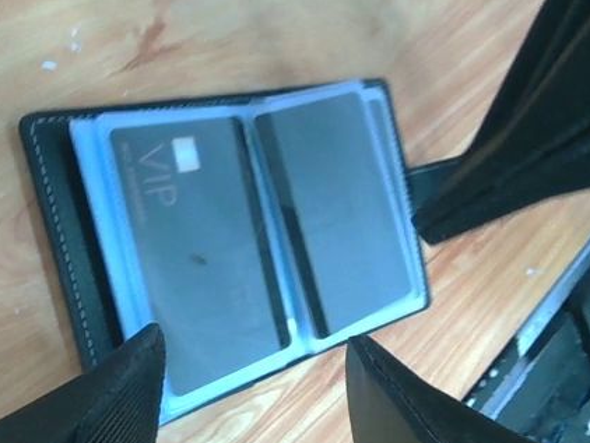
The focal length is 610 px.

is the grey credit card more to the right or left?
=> left
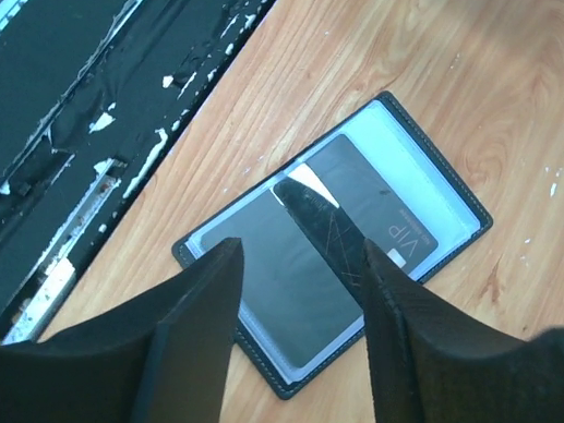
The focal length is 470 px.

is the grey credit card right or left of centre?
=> right
